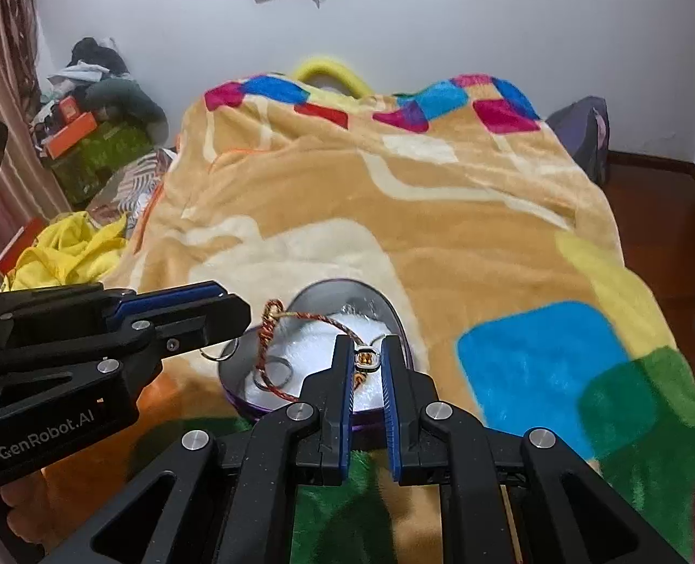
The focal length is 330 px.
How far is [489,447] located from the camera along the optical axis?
66mm

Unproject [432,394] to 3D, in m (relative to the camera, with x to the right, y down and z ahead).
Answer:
(0.024, 0.032, 0.090)

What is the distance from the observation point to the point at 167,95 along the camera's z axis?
135.0cm

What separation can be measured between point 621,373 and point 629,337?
0.031 meters

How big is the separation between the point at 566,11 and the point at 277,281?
152.2 cm

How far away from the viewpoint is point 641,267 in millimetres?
833

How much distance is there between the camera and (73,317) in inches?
4.29

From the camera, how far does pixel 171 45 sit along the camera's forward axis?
1.142m

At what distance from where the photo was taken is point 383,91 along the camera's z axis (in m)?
1.259

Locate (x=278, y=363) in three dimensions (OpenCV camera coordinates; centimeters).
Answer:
(-3.7, 4.4, 17.2)

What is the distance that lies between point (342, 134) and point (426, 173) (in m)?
0.246

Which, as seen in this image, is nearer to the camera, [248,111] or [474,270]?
[474,270]

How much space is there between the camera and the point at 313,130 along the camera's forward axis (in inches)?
19.92

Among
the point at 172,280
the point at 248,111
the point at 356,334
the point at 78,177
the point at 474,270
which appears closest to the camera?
the point at 356,334

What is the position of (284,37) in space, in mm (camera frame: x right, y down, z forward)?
(-276, -1022, 1118)

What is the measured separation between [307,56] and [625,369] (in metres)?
1.483

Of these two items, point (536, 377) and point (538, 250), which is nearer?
point (536, 377)

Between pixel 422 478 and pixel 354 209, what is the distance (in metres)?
0.239

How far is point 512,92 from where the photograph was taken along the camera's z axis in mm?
540

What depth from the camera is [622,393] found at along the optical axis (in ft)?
0.433

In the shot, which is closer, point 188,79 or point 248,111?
point 248,111

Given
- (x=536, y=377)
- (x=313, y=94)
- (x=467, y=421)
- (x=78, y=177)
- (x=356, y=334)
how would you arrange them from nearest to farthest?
(x=467, y=421) < (x=536, y=377) < (x=356, y=334) < (x=313, y=94) < (x=78, y=177)

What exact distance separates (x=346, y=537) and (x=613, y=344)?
18.2 cm
